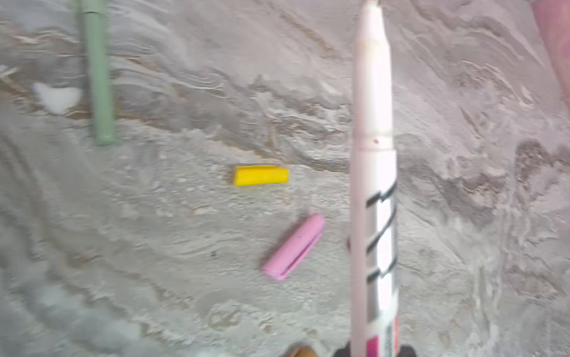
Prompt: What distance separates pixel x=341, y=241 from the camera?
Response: 0.312 m.

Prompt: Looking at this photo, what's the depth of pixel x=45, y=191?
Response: 0.246 m.

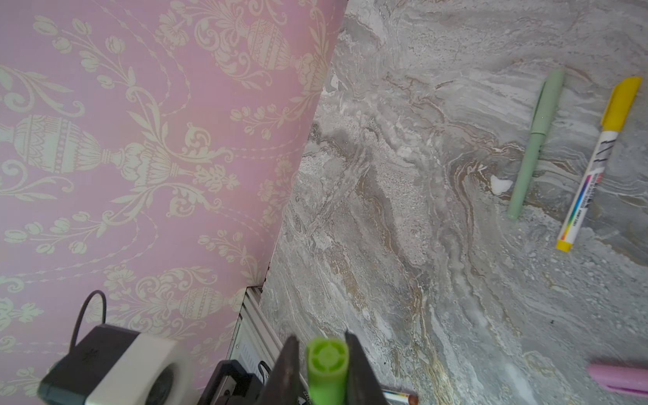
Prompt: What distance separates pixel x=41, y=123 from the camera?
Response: 0.374 m.

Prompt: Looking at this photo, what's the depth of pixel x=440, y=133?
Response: 0.340 m.

